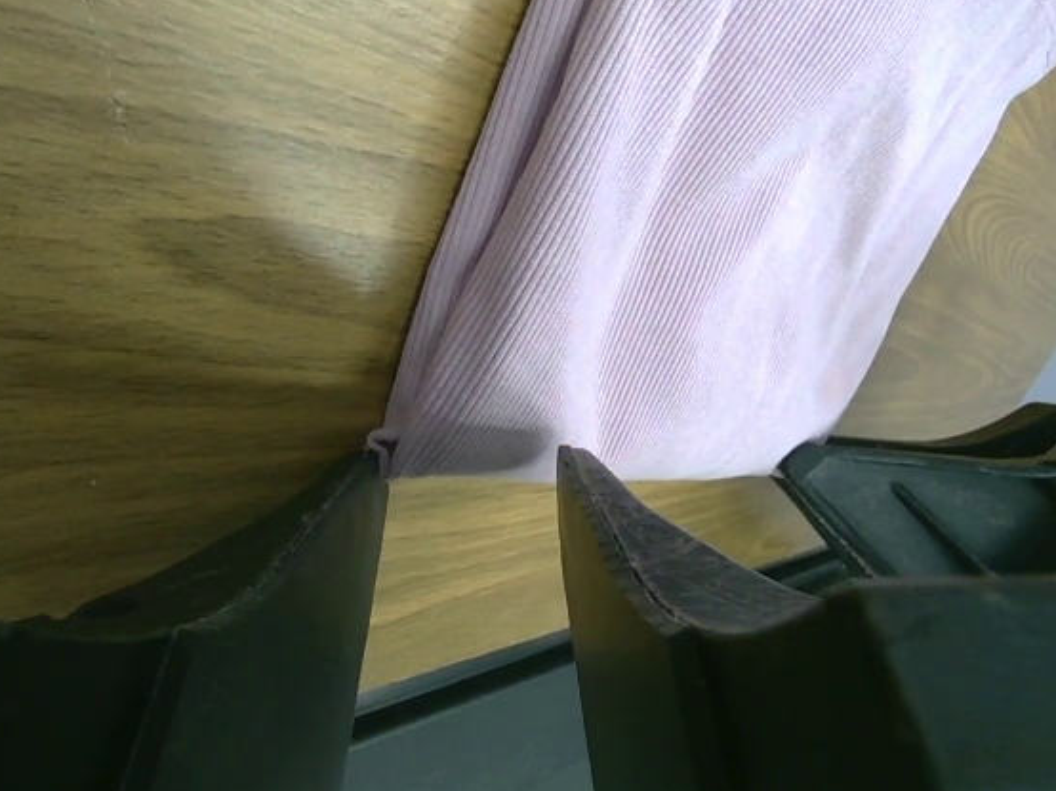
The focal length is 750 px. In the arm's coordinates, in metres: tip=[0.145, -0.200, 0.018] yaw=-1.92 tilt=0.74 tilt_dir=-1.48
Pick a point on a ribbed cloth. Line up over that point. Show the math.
Ribbed cloth: at (748, 109)
Going straight down, the gripper lands at: (454, 453)
Offset right in the image: about 0.083 m
Offset up in the image: about 0.055 m
Image right, in the arm's axes = (cos(yaw), sin(yaw)) = (cos(-1.92), sin(-1.92)) = (-0.342, -0.940)
Image up, in the arm's axes = (-sin(yaw), cos(yaw)) = (0.940, -0.342)
Move = offset right * image right + offset up * image up = 0.083 * (-0.342, -0.940) + 0.055 * (0.940, -0.342) = (0.023, -0.097) m
Goal = tip + move = (0.145, -0.200) + (0.023, -0.097) = (0.168, -0.297) m
Length of the move = sqrt(0.023^2 + (-0.097)^2) = 0.100 m
Lined up to begin with (within 0.02 m)? 0.100 >= 0.02, so no
